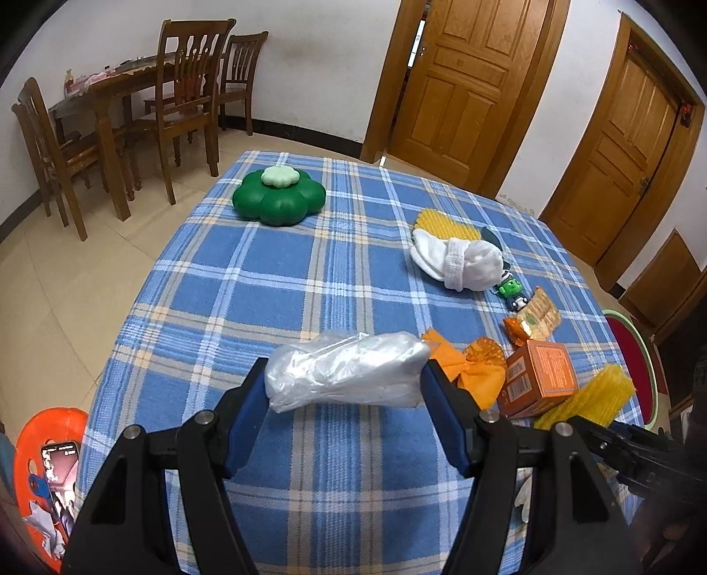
Q1. What's the camera depth reading for the spot at pixel <372, 499>?
A1. Around 11.8 cm.

Q2. Distance from the spot at pixel <211, 296> to the spot at pixel <382, 350>?
A2. Around 14.0 cm.

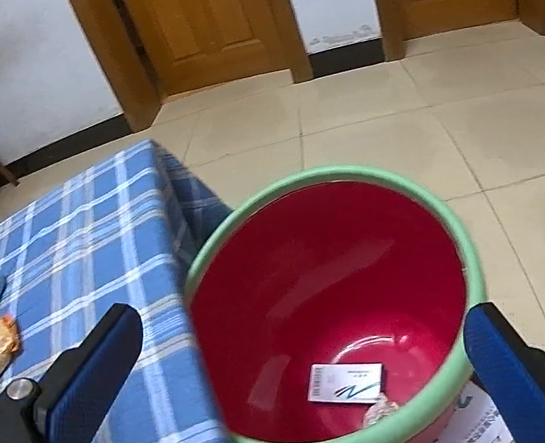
Q3. What's the camera depth reading for the spot at pixel <343, 289>?
A3. Around 44.3 cm.

Q4. Distance from the spot at pixel <424, 315> to the spot at pixel <372, 61>?
A4. Around 155.7 cm.

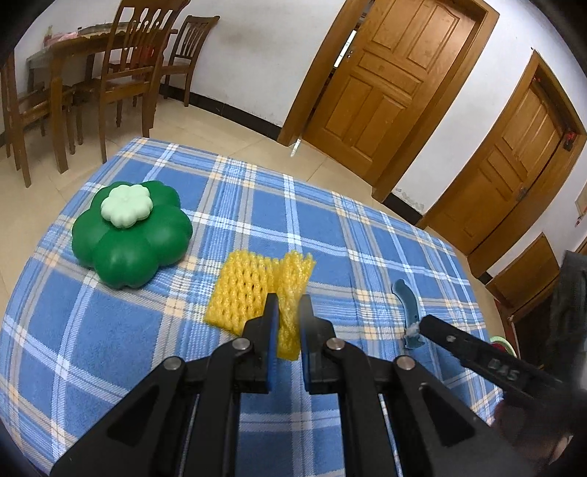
Q5. What's the camera depth reading for the spot at pixel <370, 154>?
A5. Around 176.0 cm.

Q6. Distance from the spot at pixel <370, 154> to the spot at pixel <198, 294>?
A6. Around 192.9 cm.

